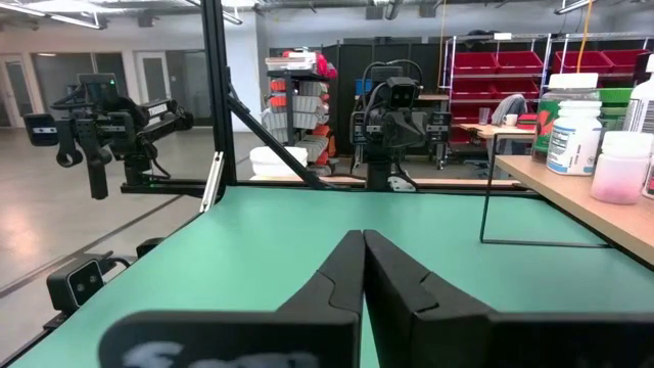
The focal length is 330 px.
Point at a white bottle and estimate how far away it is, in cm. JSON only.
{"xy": [577, 126], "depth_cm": 36.4}
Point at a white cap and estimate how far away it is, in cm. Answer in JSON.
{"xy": [579, 81], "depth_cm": 40.1}
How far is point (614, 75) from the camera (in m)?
3.69
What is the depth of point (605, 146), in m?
0.29
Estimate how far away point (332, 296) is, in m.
0.06
